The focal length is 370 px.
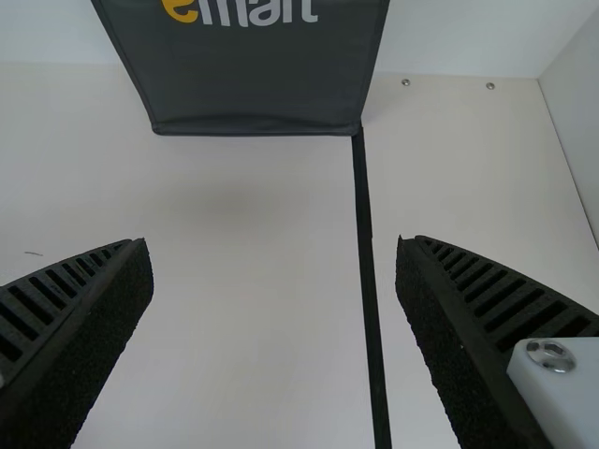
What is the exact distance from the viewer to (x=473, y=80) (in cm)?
59.7

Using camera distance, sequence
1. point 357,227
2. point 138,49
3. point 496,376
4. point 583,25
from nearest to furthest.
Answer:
point 496,376
point 138,49
point 357,227
point 583,25

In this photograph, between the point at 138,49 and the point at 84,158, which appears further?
the point at 84,158

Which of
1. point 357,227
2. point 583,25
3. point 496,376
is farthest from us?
point 583,25

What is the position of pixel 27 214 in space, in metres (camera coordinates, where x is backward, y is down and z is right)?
(-0.463, -0.012, -0.347)

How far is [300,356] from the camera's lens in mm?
405

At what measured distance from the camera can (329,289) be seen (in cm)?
43.9

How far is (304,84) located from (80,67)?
1.252ft

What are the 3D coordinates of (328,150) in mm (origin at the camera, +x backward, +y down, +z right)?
(-525, -106, 41)

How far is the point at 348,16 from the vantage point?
14.29 inches

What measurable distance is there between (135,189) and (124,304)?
42.8 centimetres

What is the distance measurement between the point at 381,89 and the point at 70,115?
18.47 inches

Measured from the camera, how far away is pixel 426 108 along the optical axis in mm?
567

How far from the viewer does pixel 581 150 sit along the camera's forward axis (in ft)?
1.683

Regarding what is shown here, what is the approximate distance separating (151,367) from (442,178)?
0.437m

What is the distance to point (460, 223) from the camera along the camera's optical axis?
0.484m

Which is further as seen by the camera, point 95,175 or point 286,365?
point 95,175

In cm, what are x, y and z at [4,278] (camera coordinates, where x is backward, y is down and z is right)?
(-43.0, 6.4, -35.0)

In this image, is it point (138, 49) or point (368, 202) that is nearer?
point (138, 49)

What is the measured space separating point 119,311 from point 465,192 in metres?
0.499

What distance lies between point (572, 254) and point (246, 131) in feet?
1.526

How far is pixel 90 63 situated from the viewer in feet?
1.887

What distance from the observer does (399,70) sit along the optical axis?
593 mm
